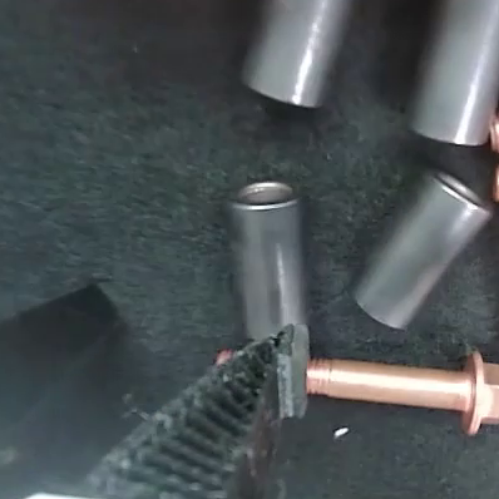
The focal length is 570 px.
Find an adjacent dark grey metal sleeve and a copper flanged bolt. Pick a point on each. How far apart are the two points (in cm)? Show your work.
Adjacent dark grey metal sleeve: at (266, 256), depth ≈ 14.4 cm
Copper flanged bolt: at (410, 385), depth ≈ 16.0 cm
Difference in the image plane ≈ 5.3 cm
Depth difference = 16.0 − 14.4 = 1.6 cm
Total distance = √(difference in the image plane² + depth difference²) = √(5.3² + 1.6²) = 5.5 cm
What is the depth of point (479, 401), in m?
0.157
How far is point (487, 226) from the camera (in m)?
0.152
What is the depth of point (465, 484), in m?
0.195
